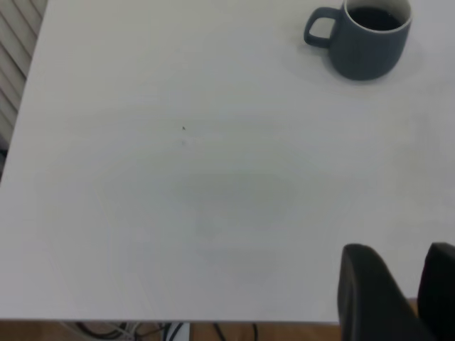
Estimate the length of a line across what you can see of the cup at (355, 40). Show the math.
Physical size ≈ 13.3 cm
Edges: (304, 40), (406, 40)
Apparent size = 406 − 304 = 102 px
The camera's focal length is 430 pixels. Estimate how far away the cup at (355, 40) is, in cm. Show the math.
Depth = focal length × physical size / apparent size = 430 × 13.3 / 102 = 56.1 cm
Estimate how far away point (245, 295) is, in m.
0.463
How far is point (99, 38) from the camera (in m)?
0.632
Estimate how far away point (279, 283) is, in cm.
46.8
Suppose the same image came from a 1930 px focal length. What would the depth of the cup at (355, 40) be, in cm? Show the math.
Depth = focal length × physical size / apparent size = 1930 × 13.3 / 102 = 251.7 cm
